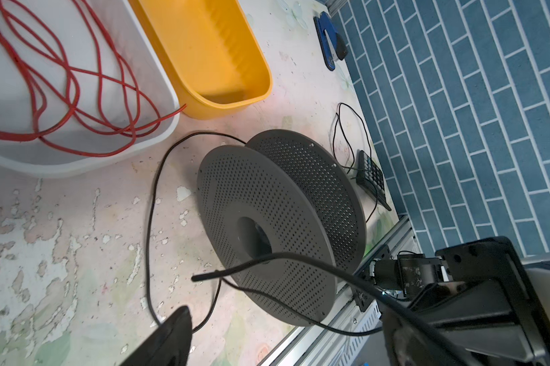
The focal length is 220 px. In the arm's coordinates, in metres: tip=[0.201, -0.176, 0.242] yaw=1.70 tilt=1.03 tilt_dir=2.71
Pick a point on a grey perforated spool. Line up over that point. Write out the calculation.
Grey perforated spool: pixel (268, 215)
Going straight down, the gripper lands at: (148, 289)
Offset right in the picture ≈ 0.058 m
Offset up in the picture ≈ 0.063 m
Picture right, in the arm's axes = (cos(yaw), sin(yaw)) = (cos(1.70), sin(1.70)) = (-0.129, 0.992)
Picture up, in the arm's axes = (-sin(yaw), cos(yaw)) = (-0.992, -0.129)
Move = offset right × picture right + offset up × picture up = 0.058 × (-0.129, 0.992) + 0.063 × (-0.992, -0.129) = (-0.070, 0.049) m
Target = tip + move = (0.201, -0.176) + (-0.070, 0.049) = (0.131, -0.127) m
Length of the move = √((-0.070)² + 0.049²) = 0.085 m
Lined up already (within 0.02 m)? 0.085 ≥ 0.02, so no
